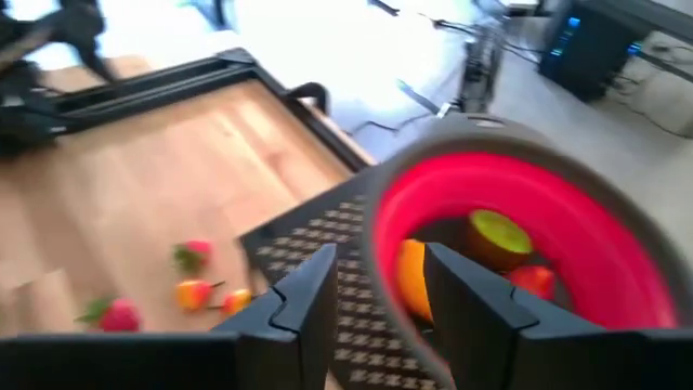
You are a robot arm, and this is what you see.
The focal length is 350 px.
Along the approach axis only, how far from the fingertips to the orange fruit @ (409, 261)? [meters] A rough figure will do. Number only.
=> 0.11
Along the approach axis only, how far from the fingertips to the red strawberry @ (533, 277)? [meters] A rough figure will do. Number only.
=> 0.11
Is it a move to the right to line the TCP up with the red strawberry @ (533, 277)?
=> yes
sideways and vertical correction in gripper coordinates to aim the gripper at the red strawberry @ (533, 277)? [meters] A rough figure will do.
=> right by 0.12 and down by 0.08
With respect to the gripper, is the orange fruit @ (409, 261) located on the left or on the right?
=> right
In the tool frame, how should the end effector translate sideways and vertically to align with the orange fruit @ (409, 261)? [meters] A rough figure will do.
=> right by 0.03 and down by 0.07
